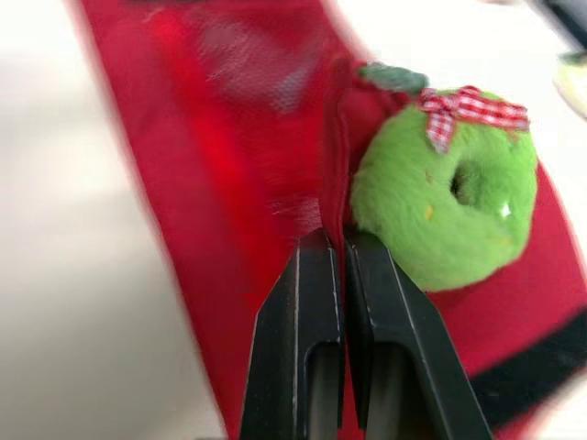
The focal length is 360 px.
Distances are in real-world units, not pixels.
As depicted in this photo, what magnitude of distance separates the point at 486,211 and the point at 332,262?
61mm

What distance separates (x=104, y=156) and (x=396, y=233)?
0.154 metres

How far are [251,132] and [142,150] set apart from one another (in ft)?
0.191

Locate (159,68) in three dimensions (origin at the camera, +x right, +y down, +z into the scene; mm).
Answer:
(-76, -84, 200)

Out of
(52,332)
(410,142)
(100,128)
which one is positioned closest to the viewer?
(410,142)

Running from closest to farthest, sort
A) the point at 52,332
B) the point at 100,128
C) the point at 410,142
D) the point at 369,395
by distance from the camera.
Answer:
1. the point at 369,395
2. the point at 410,142
3. the point at 52,332
4. the point at 100,128

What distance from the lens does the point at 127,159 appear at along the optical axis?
182 millimetres

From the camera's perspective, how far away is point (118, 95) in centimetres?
19.3

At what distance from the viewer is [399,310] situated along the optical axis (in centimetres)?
6.2

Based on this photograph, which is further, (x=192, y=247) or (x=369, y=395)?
(x=192, y=247)

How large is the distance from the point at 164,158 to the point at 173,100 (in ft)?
0.118

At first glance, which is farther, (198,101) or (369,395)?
(198,101)

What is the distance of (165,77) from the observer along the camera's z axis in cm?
19.9

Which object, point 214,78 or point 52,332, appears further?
point 214,78

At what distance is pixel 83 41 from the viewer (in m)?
0.203

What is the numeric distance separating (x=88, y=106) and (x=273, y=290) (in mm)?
174

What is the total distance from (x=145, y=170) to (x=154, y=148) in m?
0.013

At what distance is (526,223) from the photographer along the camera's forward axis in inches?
4.40

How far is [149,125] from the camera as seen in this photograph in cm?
18.7

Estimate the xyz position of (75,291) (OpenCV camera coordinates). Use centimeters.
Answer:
(-9.0, 3.0, 14.6)

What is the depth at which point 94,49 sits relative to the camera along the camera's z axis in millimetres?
202

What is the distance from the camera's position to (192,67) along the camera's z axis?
0.676ft

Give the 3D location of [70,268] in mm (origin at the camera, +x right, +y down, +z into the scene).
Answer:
(-94, 21, 149)
